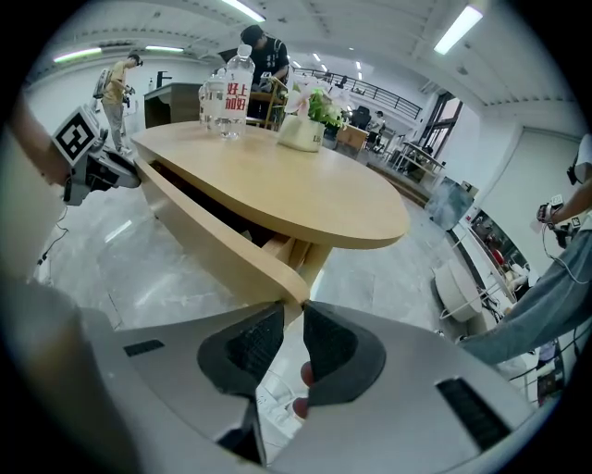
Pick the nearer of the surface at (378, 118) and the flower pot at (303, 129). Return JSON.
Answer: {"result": "flower pot at (303, 129)"}
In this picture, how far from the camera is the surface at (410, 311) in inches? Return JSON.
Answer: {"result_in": 21.9}
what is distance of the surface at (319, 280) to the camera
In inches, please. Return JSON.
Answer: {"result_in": 23.4}
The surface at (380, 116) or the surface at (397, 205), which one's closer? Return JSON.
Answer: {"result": "surface at (397, 205)"}
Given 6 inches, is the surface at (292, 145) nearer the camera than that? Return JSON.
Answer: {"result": false}
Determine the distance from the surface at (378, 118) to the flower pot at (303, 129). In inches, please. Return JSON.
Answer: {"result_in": 220.5}
